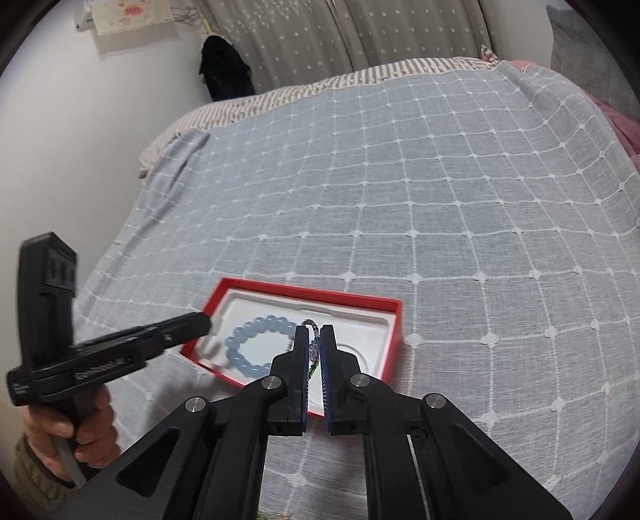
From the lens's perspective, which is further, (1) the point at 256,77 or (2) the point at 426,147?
(1) the point at 256,77

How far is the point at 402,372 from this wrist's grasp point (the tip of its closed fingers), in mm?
98

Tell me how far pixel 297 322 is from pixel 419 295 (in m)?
0.118

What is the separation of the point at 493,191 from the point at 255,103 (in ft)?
2.540

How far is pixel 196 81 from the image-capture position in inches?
60.95

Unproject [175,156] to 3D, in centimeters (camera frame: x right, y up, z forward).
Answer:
(-48.6, 40.2, 70.1)

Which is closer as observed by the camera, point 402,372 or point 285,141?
point 402,372

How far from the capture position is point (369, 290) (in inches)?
9.66

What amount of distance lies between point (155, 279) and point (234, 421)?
443 millimetres

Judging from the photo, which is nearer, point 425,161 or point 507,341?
point 507,341

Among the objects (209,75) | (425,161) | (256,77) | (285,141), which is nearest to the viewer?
(425,161)

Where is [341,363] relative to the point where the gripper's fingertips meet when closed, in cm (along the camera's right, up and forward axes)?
(1.1, -0.1, -3.4)

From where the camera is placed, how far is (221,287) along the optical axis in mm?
240

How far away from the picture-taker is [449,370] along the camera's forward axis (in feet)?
0.540

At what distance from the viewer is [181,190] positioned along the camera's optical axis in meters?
0.655

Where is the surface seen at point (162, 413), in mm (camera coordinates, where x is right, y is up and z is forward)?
(-176, -166, 213)

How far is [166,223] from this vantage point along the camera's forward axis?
0.571 metres

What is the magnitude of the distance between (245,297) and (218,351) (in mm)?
58

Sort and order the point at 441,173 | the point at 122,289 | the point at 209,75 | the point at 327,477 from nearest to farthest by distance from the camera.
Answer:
1. the point at 327,477
2. the point at 441,173
3. the point at 122,289
4. the point at 209,75

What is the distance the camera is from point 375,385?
7.7 centimetres

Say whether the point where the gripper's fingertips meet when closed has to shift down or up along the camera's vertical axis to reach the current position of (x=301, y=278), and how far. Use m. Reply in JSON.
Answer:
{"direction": "up", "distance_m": 0.028}

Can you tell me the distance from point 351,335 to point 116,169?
1661 mm

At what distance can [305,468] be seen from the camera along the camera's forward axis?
148 mm

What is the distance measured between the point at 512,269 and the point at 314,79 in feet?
7.357

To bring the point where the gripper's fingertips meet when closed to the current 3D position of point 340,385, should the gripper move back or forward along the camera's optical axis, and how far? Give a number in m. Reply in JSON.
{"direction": "back", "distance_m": 0.047}

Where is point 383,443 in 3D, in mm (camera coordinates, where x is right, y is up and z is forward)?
(18, -45, 52)

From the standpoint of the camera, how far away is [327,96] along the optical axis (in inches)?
22.38
